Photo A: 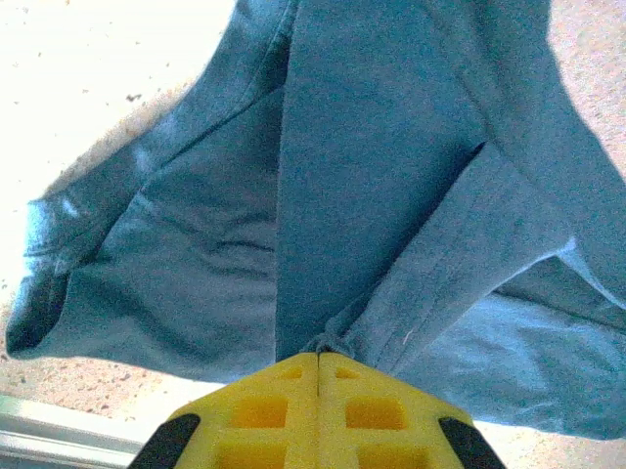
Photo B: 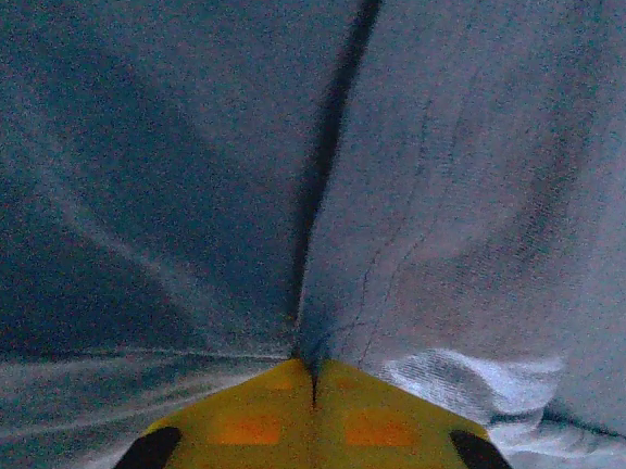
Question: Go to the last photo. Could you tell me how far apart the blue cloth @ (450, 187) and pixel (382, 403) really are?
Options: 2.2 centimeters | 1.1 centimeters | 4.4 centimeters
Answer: 4.4 centimeters

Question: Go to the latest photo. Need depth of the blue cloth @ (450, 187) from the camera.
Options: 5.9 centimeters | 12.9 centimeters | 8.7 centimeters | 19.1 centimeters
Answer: 8.7 centimeters

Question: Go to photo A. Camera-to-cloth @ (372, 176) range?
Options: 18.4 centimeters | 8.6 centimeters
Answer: 18.4 centimeters

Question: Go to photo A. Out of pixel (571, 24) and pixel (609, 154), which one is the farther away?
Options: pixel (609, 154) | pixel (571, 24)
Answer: pixel (609, 154)

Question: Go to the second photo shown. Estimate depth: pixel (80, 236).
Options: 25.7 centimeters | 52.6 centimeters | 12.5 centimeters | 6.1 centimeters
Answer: 6.1 centimeters

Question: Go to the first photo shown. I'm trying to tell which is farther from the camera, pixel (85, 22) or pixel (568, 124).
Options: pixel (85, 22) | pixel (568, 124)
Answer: pixel (568, 124)

